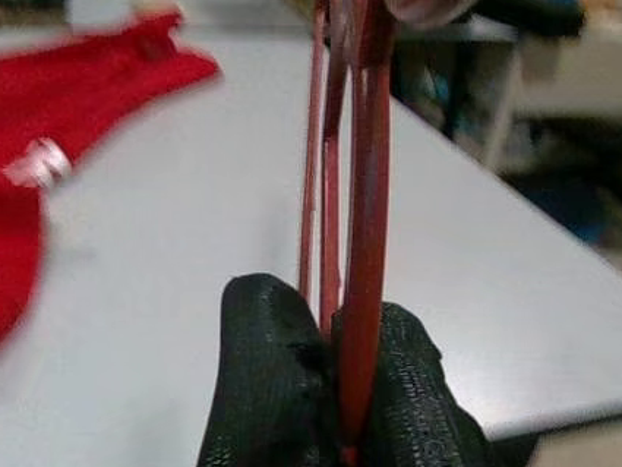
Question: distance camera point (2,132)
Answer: Point (2,132) appears at a camera distance of 42.9 cm.

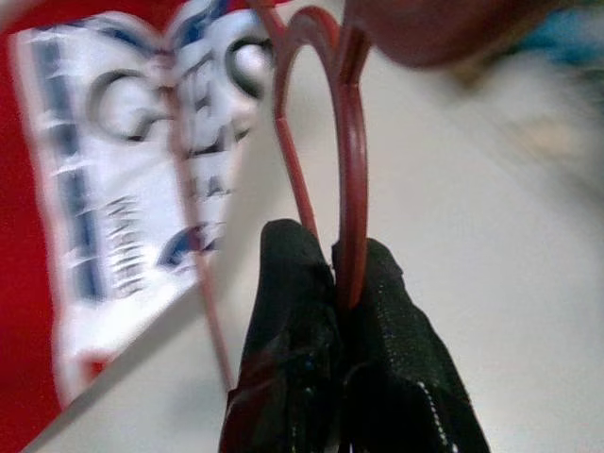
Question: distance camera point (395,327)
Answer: Point (395,327) appears at a camera distance of 6.1 cm.

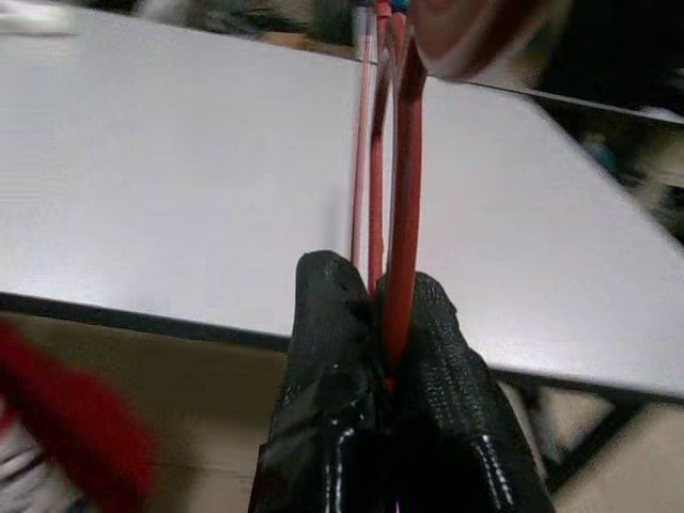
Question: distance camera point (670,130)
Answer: Point (670,130) appears at a camera distance of 93.1 cm.

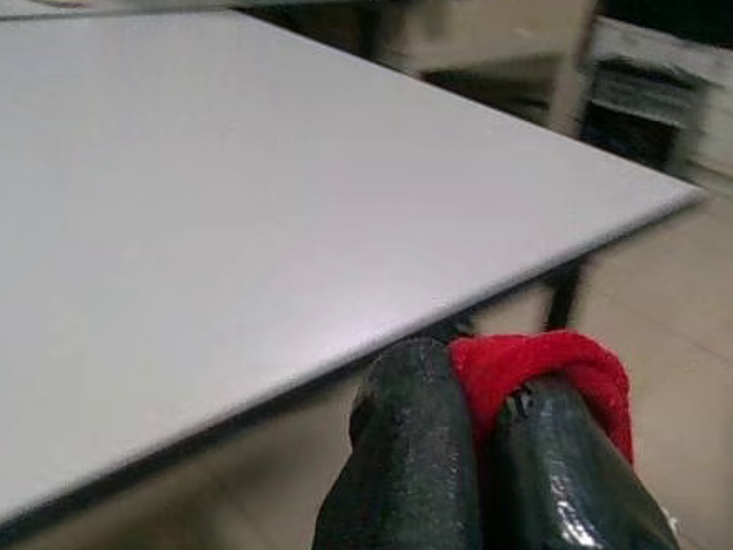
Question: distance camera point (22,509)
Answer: Point (22,509) appears at a camera distance of 22.0 cm.

